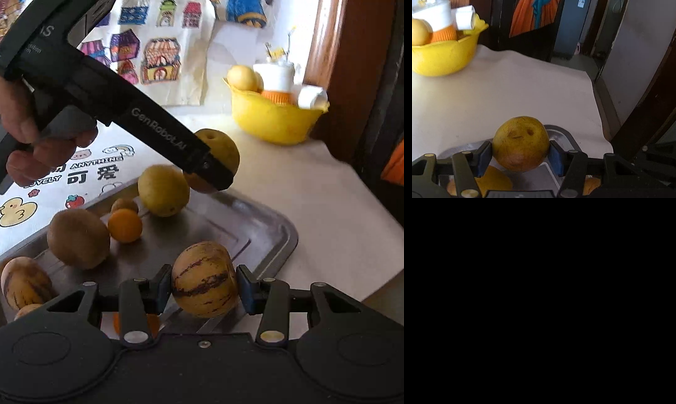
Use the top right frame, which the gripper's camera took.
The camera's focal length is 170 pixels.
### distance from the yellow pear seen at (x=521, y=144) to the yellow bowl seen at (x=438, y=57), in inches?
9.2 in

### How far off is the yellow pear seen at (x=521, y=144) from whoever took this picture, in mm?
133 mm

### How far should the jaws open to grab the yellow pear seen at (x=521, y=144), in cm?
5.1 cm

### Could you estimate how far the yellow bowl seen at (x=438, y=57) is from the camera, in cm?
27.2 cm

